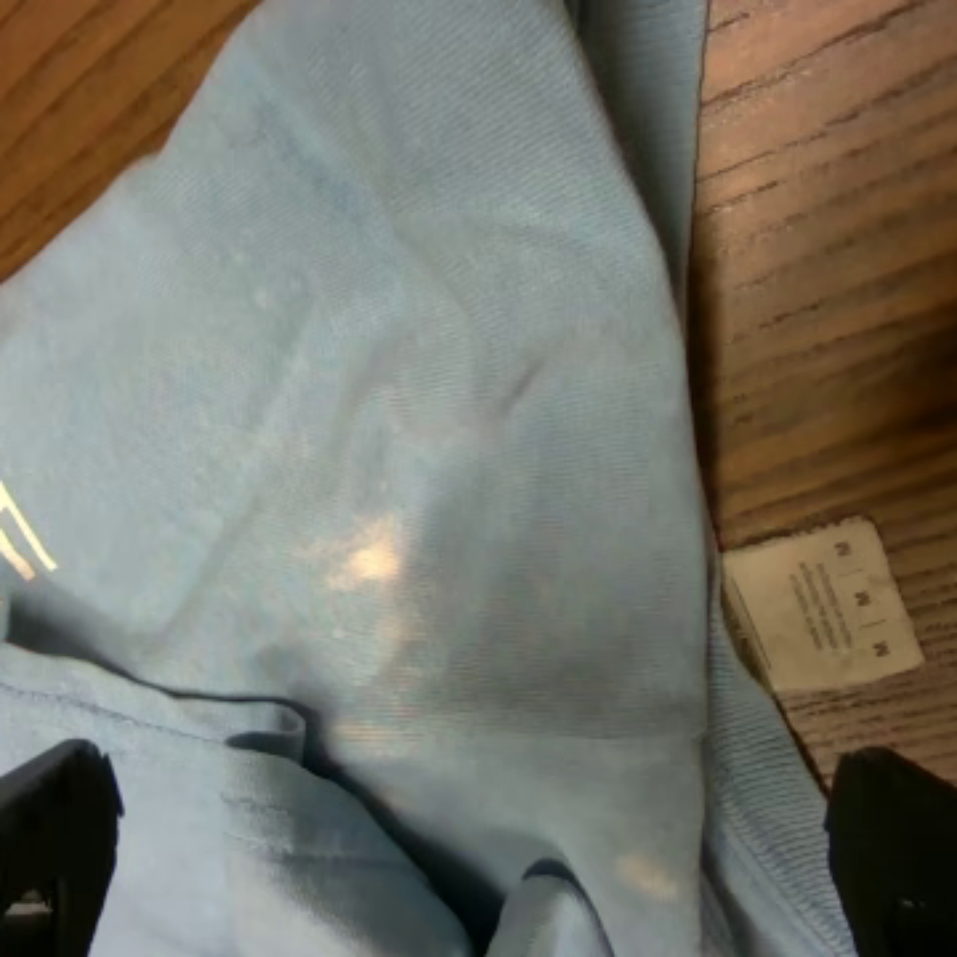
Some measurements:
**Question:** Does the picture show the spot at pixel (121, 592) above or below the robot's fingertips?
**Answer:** The spot at pixel (121, 592) appears above the robot's fingertips in the picture.

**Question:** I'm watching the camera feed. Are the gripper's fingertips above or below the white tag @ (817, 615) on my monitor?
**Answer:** In the image, the gripper's fingertips are below the white tag @ (817, 615).

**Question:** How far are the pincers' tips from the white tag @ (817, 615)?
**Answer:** About 7.2cm straight-line.

